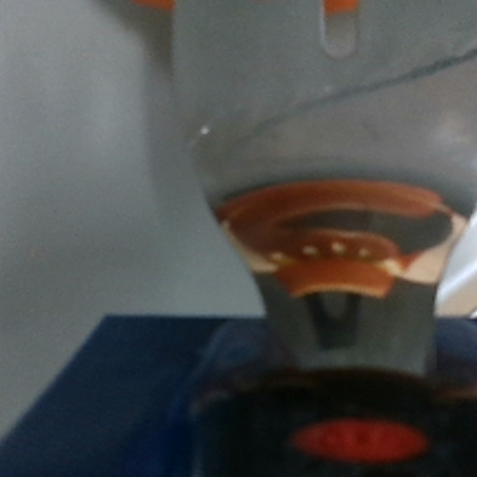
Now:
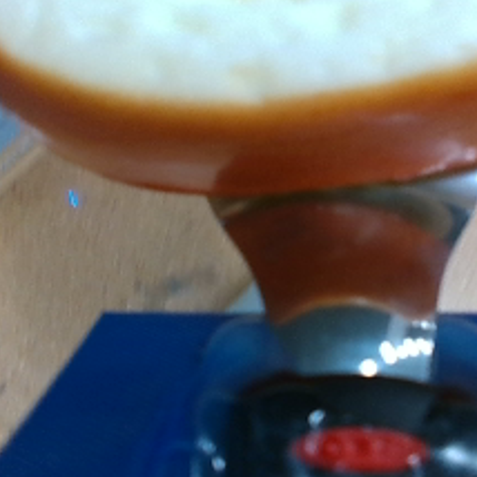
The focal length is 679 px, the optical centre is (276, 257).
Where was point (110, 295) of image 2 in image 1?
out of view
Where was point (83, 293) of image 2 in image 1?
out of view
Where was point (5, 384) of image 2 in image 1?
out of view
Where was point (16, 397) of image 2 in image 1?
out of view
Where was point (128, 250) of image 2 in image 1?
out of view
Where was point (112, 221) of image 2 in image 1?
out of view
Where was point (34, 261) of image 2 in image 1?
out of view
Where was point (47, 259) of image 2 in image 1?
out of view
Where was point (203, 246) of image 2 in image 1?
out of view
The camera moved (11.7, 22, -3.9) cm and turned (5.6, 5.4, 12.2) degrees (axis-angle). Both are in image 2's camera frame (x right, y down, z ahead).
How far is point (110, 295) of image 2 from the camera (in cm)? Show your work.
Match in image 1: out of view, so can't triangulate
Estimated depth: about 37.1 cm
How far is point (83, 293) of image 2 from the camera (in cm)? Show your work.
Match in image 1: out of view, so can't triangulate
Estimated depth: about 37.1 cm
